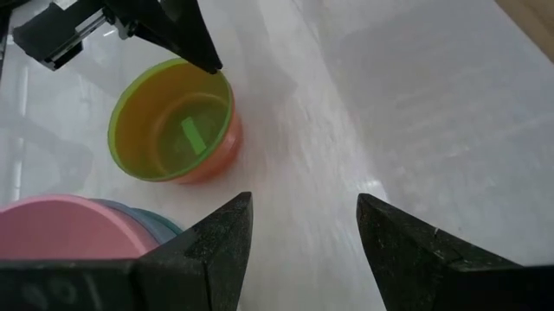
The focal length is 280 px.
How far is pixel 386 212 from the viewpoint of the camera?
0.086 meters

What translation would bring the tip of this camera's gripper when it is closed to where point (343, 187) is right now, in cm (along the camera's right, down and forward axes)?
(4.2, 0.6, 12.6)

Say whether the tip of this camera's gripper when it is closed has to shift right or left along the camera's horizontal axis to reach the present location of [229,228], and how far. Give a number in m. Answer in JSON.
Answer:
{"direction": "left", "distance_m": 0.024}

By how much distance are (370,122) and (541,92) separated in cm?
13.6

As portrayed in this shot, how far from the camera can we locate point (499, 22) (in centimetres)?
25.9

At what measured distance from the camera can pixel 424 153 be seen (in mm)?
230

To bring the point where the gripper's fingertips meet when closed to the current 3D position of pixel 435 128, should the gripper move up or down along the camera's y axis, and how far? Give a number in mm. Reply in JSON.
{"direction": "up", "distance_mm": 44}

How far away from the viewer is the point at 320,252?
0.219 metres

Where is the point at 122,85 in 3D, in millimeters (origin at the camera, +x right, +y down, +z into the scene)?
(-197, -91, 346)

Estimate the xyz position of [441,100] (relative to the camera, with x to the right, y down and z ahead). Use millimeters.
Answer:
(141, -51, 244)

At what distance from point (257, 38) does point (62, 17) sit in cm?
19.1

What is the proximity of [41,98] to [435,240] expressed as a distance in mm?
487

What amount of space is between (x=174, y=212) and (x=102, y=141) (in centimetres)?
13.9

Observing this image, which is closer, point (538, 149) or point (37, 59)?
point (37, 59)

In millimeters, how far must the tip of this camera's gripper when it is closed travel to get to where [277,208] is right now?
135

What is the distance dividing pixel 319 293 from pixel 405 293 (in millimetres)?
149

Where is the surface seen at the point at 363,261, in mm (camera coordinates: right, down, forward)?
(62, 78, 210)

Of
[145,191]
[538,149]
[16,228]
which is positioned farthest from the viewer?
[145,191]

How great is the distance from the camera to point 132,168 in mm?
231

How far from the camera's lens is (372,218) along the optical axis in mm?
92

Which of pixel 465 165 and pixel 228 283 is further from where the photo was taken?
pixel 465 165

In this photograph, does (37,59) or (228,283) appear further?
(37,59)

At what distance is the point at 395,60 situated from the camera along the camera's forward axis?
27.0cm

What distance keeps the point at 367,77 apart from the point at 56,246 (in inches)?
10.59

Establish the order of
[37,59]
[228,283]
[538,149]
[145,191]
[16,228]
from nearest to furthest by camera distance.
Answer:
[228,283] → [16,228] → [37,59] → [538,149] → [145,191]

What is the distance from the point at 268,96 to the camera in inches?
11.36

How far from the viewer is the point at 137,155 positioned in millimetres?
252
